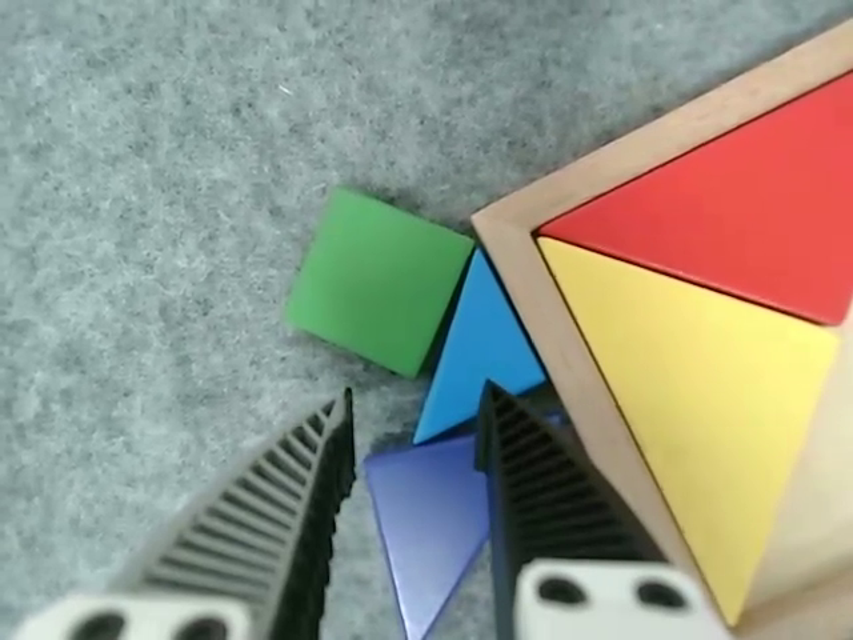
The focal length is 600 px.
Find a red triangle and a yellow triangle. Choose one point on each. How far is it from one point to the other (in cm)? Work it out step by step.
Red triangle: pixel (720, 220), depth ≈ 13.7 cm
Yellow triangle: pixel (693, 402), depth ≈ 13.7 cm
Gap in the image plane ≈ 4.1 cm
Depth gap = 13.7 - 13.7 = 0.0 cm
Distance = √(gap in the image plane² + depth gap²) = √(4.1² + 0.0²) = 4.1 cm
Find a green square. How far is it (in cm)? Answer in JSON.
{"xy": [376, 280], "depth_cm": 14.3}
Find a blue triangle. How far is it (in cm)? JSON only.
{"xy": [483, 340], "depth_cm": 14.1}
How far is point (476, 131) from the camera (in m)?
0.151
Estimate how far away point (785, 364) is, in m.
0.135
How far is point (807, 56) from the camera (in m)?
0.136
